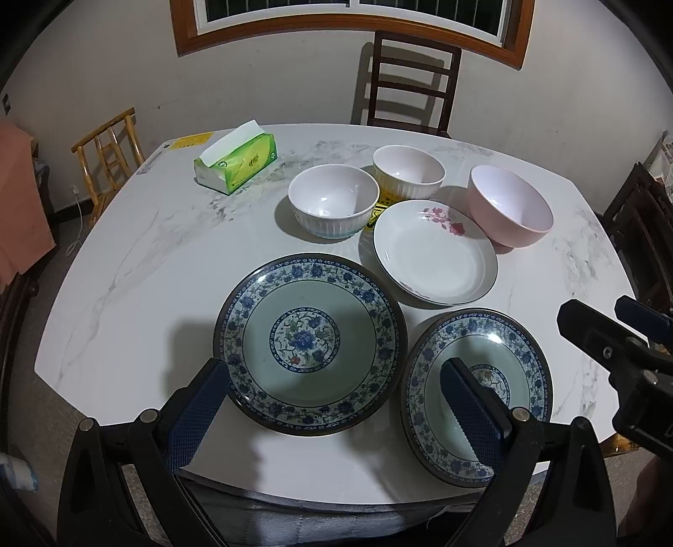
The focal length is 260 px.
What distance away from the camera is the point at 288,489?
7.34 inches

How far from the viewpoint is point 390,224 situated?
336 mm

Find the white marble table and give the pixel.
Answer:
(139, 261)

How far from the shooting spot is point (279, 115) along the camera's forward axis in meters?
0.990

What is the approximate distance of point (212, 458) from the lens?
197 mm

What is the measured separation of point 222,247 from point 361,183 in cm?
21.5

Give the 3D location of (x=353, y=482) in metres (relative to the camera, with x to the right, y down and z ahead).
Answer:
(0.017, 0.185, 0.192)

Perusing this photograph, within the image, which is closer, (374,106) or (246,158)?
(246,158)

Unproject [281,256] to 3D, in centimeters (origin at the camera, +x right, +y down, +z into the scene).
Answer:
(-7.0, -3.9, 32.9)

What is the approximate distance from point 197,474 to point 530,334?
406 millimetres

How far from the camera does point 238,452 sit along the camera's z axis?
20.4cm

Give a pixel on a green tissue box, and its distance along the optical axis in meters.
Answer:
(236, 162), 0.374 meters

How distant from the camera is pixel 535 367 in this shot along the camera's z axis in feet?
0.755

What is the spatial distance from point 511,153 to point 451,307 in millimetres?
1350

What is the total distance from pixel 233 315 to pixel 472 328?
0.268 metres

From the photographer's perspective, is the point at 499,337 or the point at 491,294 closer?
the point at 499,337

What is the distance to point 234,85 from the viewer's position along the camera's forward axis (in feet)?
2.733

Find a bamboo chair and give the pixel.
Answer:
[112,145]

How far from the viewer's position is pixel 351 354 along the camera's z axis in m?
0.257

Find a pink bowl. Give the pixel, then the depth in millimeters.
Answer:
(509, 204), 358 millimeters

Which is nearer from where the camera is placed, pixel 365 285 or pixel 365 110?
pixel 365 285
